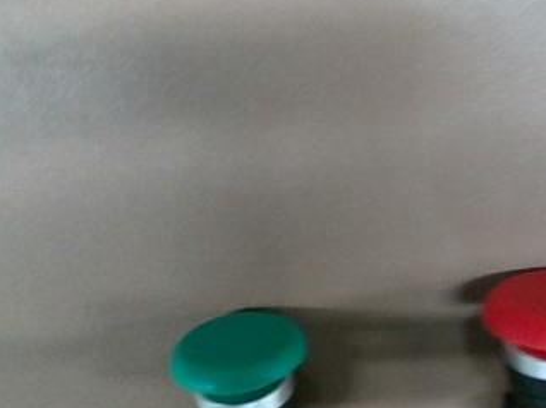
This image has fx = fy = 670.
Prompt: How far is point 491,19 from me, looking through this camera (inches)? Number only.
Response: 6.7

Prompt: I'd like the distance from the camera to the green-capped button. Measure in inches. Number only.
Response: 7.4

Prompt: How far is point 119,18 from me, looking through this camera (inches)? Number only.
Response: 7.6

